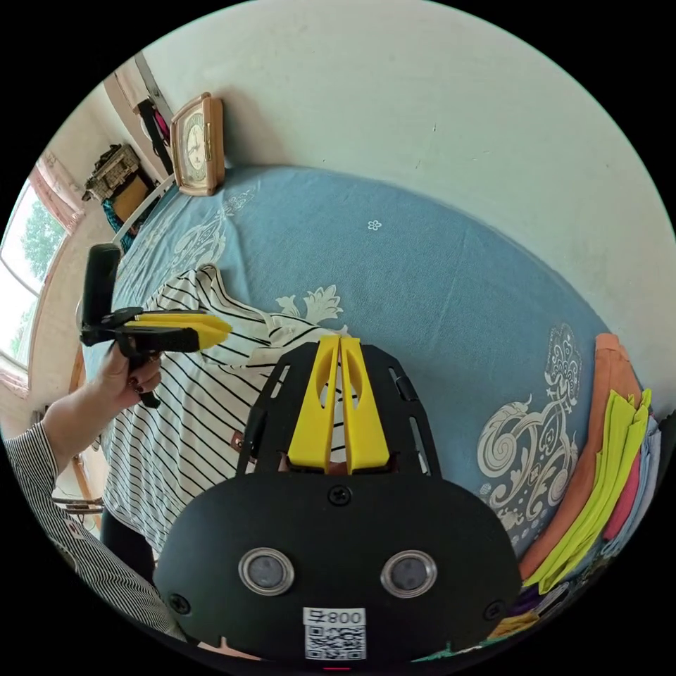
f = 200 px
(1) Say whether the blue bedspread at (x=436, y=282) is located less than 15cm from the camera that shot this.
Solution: No.
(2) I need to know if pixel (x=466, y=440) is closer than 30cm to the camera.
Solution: Yes.
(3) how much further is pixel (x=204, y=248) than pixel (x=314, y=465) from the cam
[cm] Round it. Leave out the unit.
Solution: 29
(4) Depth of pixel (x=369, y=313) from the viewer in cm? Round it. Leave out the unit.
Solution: 25
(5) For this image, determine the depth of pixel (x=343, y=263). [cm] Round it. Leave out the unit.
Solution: 28
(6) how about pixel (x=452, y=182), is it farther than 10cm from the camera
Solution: Yes.
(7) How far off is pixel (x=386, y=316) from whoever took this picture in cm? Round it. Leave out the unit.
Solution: 25
